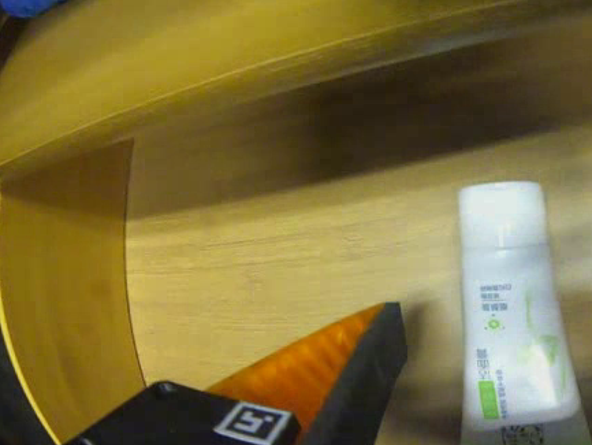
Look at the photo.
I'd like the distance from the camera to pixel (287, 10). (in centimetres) About 12.9 centimetres.
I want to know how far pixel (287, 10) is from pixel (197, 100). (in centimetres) My estimate is 4.3 centimetres.
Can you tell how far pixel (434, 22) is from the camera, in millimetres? Around 103 millimetres.
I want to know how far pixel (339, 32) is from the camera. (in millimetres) It's 116 millimetres away.
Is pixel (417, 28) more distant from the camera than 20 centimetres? No
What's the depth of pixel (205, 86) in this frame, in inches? 5.3 inches, roughly.
